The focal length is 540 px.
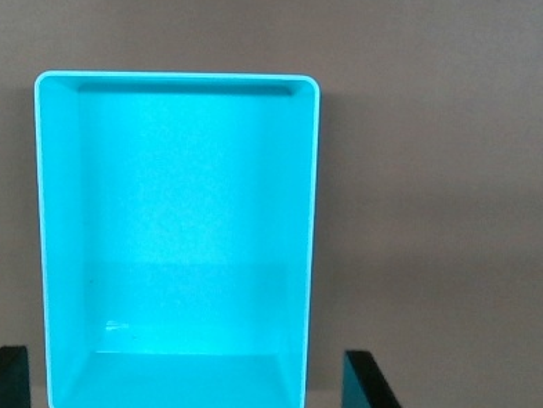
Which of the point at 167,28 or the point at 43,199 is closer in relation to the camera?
the point at 43,199

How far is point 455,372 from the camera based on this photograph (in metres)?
0.64

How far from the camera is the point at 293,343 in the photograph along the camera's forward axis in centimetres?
54.9

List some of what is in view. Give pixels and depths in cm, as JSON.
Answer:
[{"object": "turquoise bin", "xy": [177, 80], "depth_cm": 47.4}]

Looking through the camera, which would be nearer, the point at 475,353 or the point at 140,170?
the point at 140,170

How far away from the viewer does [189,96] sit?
537 mm

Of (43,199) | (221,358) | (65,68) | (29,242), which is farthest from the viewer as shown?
(221,358)

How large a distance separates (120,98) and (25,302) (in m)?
0.25

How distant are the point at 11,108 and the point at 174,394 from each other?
0.33 m

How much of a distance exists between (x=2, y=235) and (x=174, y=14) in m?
0.30

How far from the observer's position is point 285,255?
0.58 m

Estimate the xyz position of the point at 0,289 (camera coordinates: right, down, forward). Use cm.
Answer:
(-29.6, 9.4, 56.7)

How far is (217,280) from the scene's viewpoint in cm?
58.3

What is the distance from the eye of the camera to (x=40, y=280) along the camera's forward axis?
0.57 m

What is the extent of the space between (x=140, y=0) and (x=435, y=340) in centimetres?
48.7

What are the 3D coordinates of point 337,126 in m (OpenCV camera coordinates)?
(0.068, -0.081, 0.562)

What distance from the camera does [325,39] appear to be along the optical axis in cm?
54.1

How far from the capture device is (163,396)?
526 millimetres
